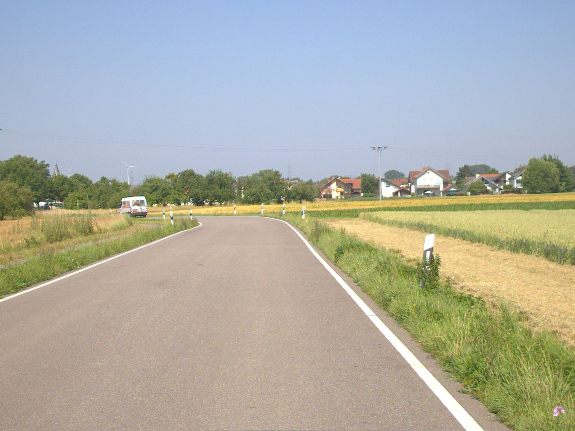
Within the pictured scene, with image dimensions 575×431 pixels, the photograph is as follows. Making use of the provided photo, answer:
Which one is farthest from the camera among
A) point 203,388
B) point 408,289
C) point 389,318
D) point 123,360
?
point 408,289

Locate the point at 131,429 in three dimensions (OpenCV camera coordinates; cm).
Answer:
(-101, 138, 799)

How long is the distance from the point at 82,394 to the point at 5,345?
3.86m

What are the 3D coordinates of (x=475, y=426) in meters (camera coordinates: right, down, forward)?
(1.25, 1.40, 8.22)

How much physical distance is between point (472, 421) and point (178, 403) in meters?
2.20

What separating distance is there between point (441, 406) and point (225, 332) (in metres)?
4.95

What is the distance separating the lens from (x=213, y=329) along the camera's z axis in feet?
45.8

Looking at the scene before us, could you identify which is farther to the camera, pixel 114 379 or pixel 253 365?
pixel 253 365

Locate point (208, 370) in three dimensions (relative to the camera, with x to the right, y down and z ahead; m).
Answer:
(-0.69, 1.35, 10.76)

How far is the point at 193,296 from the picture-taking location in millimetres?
18749

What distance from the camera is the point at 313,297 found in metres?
18.3

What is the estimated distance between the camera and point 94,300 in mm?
19122

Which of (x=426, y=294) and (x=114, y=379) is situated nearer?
(x=114, y=379)

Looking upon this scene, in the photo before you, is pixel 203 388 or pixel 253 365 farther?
pixel 253 365

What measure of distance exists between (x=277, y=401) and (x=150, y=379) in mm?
1577

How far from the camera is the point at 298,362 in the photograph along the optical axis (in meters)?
11.2

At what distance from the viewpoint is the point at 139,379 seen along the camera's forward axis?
33.2 ft

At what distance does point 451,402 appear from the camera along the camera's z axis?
361 inches

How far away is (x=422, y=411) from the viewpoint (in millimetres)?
8718

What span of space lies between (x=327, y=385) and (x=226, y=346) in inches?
107

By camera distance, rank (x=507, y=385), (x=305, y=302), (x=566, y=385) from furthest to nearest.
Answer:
(x=305, y=302) > (x=507, y=385) > (x=566, y=385)

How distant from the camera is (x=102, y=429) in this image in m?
8.07

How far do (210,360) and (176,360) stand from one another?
1.21 feet
